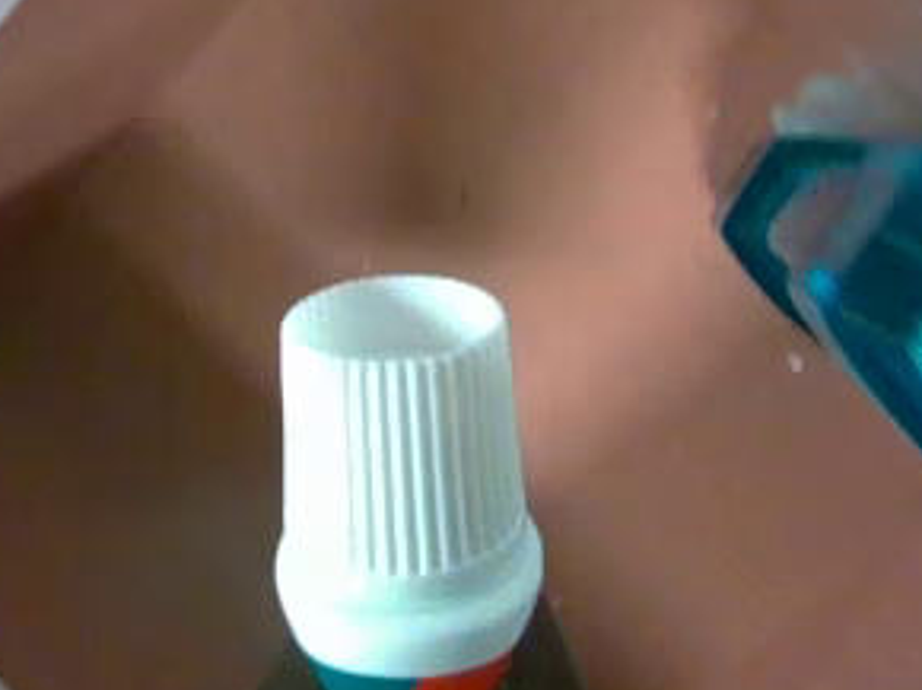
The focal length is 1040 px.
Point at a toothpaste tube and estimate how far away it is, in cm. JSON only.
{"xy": [408, 548], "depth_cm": 7.2}
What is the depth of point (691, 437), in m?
0.23
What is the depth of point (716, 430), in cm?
23.3
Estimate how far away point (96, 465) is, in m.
0.26
